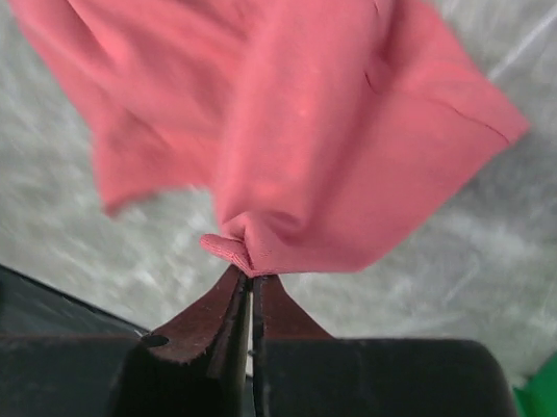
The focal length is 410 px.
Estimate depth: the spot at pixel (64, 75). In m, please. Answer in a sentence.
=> In this image, the depth of the spot at pixel (64, 75) is roughly 0.274 m.
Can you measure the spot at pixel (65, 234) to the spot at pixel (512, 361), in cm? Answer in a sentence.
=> Going straight from the spot at pixel (65, 234) to the spot at pixel (512, 361) covers 34.4 cm.
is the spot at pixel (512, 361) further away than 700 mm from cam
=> No.
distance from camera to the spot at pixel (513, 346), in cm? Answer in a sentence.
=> Looking through the camera, the spot at pixel (513, 346) is about 26.1 cm away.
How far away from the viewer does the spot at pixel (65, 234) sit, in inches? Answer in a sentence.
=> The distance between the lens and the spot at pixel (65, 234) is 13.1 in.
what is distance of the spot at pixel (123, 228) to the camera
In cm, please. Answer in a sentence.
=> From the viewpoint of this photo, the spot at pixel (123, 228) is 31.5 cm away.
